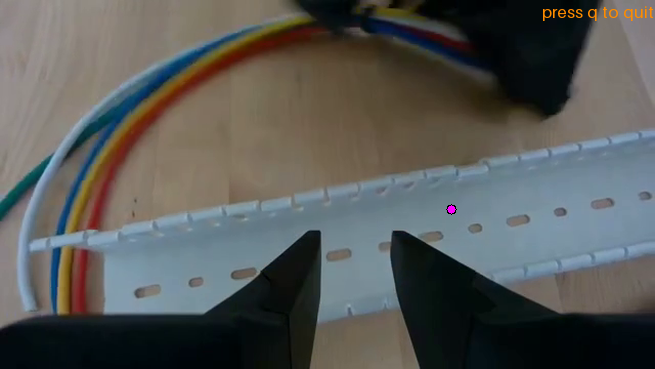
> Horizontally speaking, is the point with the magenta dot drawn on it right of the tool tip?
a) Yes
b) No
a
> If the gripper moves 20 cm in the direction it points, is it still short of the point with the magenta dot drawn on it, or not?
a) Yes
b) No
b
